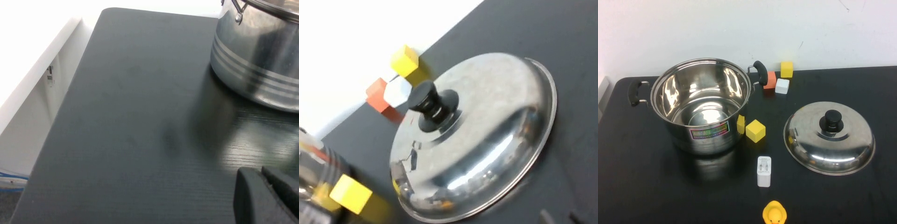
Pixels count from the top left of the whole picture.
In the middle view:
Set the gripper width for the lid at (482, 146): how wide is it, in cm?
13.4 cm
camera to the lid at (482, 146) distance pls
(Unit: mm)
372 mm
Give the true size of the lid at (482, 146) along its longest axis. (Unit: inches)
8.3 in
